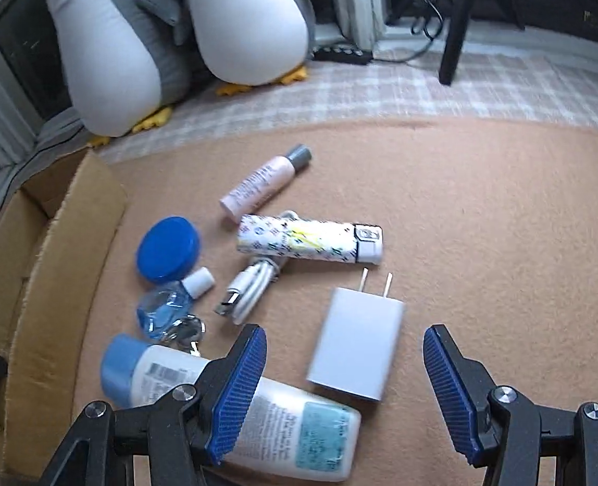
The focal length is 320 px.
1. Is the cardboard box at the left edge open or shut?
Open
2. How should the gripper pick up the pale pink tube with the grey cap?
Grip gently across its middle.
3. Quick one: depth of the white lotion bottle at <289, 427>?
roughly 12.0 centimetres
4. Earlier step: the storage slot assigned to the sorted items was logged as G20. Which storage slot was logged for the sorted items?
The storage slot logged was G20.
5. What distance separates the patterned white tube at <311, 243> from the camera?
roughly 17.5 centimetres
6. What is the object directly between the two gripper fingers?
It is a white plug-in charger with two metal prongs.
